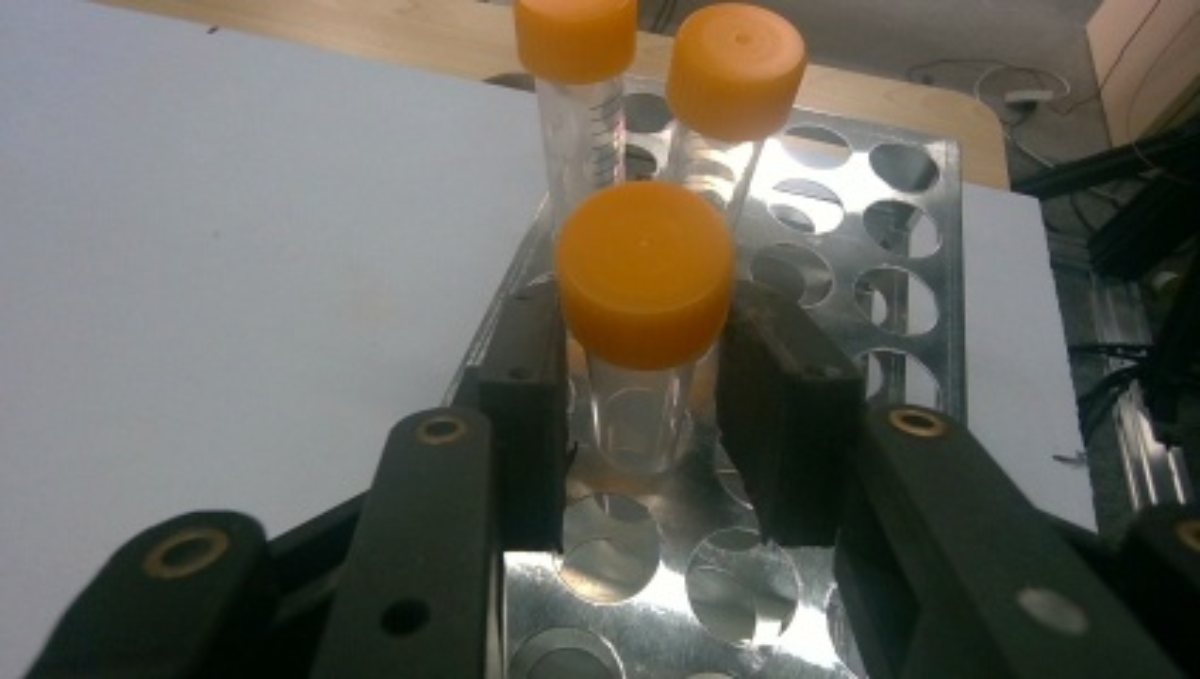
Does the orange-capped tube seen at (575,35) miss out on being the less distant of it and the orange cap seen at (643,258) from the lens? Yes
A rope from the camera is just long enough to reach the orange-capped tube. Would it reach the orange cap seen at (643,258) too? Yes
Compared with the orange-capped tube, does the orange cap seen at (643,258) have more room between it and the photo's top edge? Yes
